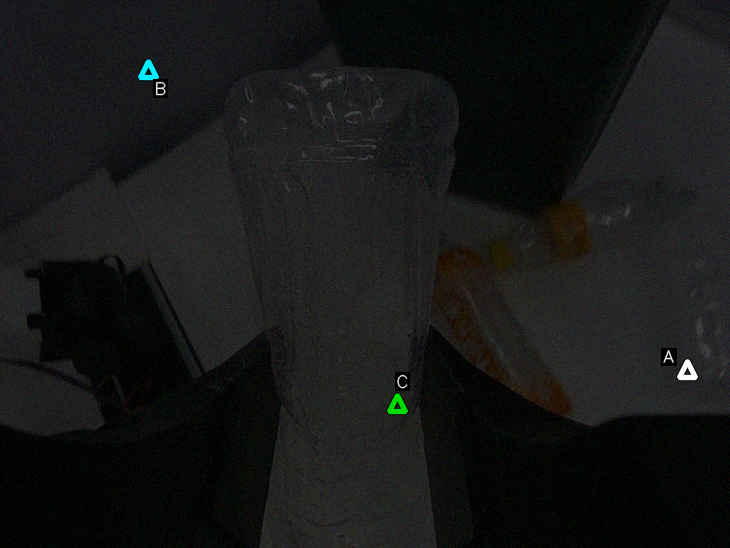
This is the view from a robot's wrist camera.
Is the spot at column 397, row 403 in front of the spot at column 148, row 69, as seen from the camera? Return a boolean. true
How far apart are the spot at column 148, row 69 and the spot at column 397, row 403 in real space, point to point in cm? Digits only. 59.6
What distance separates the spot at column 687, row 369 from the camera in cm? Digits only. 38.6
